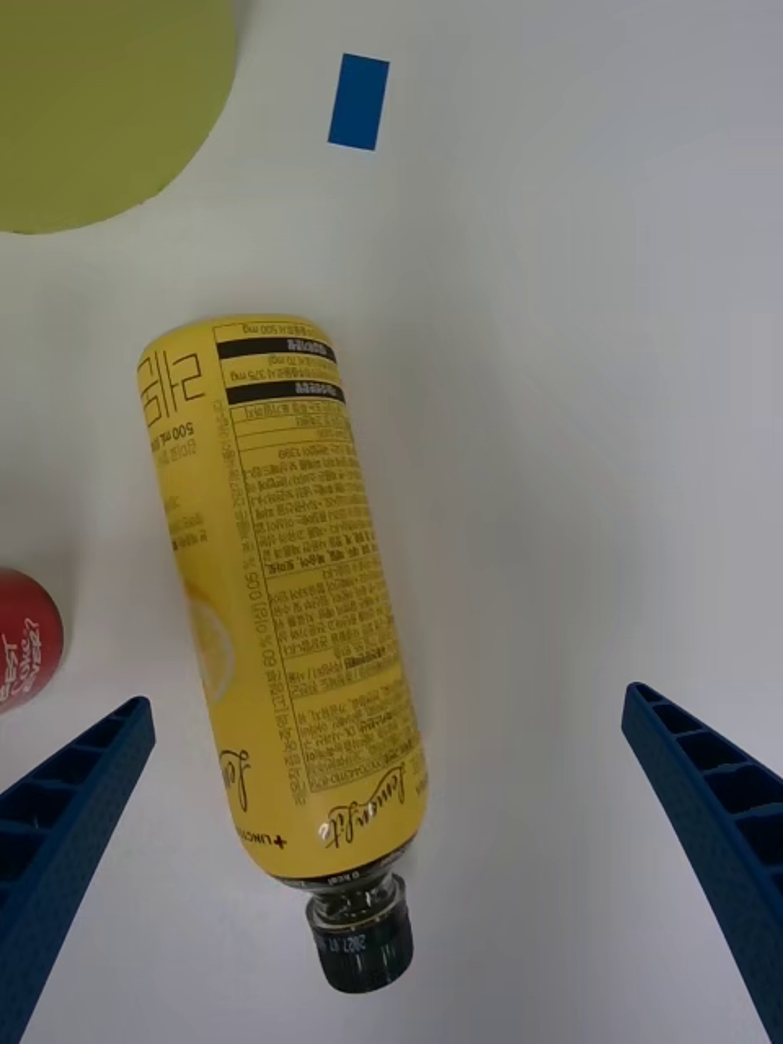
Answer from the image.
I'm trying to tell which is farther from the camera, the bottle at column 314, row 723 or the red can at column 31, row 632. red can
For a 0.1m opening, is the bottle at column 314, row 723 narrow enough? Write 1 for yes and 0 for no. 1
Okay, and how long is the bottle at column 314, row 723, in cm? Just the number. 20.3
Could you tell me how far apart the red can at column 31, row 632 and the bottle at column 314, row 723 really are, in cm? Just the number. 10.5
